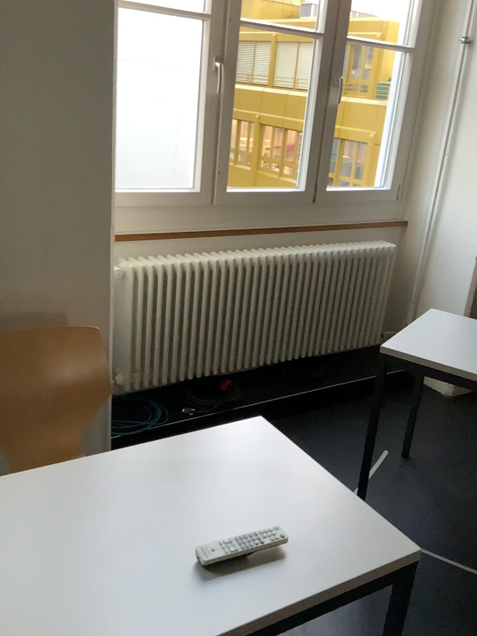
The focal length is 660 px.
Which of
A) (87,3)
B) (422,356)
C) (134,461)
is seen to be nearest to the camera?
(134,461)

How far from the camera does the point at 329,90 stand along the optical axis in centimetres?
320

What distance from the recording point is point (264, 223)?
3257mm

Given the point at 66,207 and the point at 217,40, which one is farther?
the point at 217,40

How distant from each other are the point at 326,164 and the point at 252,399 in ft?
4.14

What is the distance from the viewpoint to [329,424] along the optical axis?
3208 millimetres

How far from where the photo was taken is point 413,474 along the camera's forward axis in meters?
2.93

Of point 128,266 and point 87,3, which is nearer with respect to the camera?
point 87,3

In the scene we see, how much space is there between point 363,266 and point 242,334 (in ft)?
2.61

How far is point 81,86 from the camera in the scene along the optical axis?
80.4 inches

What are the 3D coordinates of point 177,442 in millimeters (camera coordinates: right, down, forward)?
(-150, 310, 1637)

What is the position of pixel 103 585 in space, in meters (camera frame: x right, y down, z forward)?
(-0.24, 0.47, 1.16)

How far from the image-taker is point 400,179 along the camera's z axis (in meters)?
3.73

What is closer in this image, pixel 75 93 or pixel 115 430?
pixel 75 93

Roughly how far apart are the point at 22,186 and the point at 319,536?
4.61ft

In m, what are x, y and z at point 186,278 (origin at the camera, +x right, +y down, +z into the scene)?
(-0.23, -0.18, 2.98)

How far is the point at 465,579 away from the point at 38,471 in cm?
160

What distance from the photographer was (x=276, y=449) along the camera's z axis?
5.38 feet

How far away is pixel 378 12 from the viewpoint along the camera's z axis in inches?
151

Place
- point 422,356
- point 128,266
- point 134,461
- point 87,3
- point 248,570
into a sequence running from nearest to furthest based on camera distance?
1. point 248,570
2. point 134,461
3. point 87,3
4. point 422,356
5. point 128,266

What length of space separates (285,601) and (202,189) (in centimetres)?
218

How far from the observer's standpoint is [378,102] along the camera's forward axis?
3966 mm

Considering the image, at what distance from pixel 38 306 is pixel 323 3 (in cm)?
203
